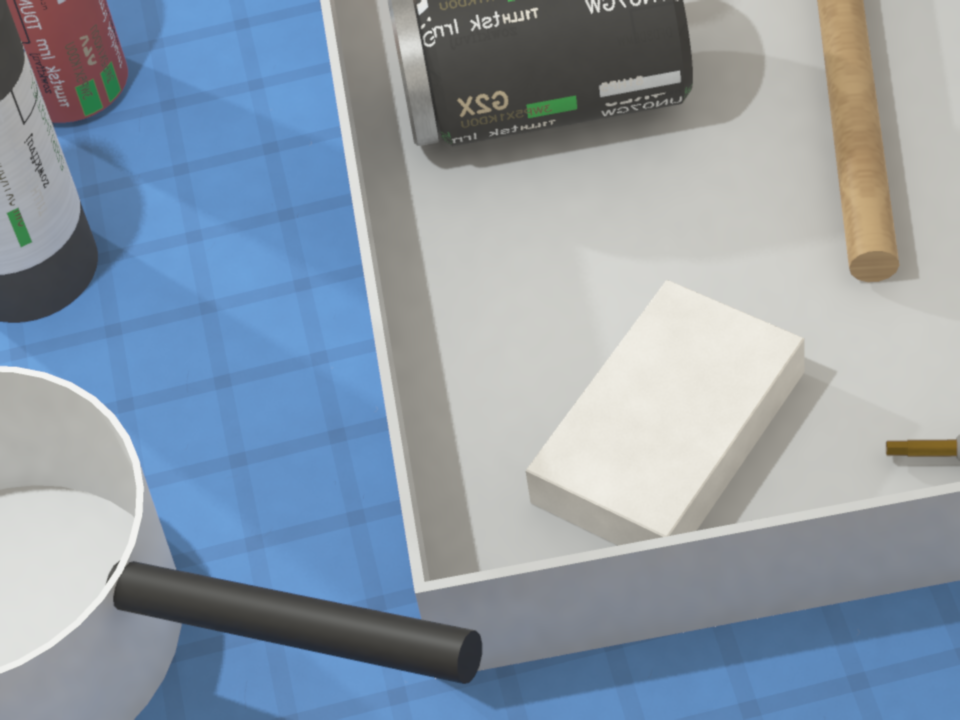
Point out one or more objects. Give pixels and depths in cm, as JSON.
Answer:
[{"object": "jar", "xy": [536, 63], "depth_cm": 117.7}]

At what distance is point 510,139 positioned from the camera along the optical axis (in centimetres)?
124.0

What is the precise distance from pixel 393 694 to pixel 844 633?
20.7 centimetres

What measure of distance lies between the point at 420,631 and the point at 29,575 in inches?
10.32

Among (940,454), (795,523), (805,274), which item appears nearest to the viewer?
(795,523)

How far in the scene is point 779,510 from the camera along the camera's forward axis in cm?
108.0

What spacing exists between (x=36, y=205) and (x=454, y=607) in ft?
1.033

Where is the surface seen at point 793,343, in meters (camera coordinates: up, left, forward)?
(0.008, -0.150, 1.102)

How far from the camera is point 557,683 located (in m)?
1.040

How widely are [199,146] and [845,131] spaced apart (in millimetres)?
352

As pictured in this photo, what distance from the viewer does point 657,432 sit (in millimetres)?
1079

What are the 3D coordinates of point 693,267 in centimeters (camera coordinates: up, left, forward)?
(4.7, -10.9, 117.4)

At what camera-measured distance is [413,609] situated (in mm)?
1072

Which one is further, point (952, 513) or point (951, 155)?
point (951, 155)

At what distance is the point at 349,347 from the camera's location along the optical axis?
3.837 ft

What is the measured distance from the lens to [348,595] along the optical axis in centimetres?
108.0

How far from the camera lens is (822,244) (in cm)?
117.4
